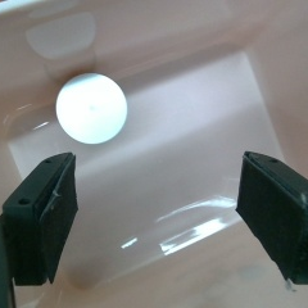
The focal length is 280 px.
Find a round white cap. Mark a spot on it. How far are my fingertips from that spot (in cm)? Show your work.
Where the fingertips would meet: at (154, 172), depth: about 11.4 cm
Round white cap: at (91, 108), depth: about 15.9 cm
Forward = object depth - fingertip depth = 15.9 - 11.4 = 4.5 cm
Right of the fingertips: about -3.2 cm
Down from the fingertips: about -3.4 cm
Distance = sqrt(forward^2 + right^2 + down^2) = sqrt(4.5^2 + (-3.2)^2 + (-3.4)^2) = 6.5 cm
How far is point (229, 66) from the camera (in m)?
0.23
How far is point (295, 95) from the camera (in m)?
0.21
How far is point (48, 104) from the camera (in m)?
0.21
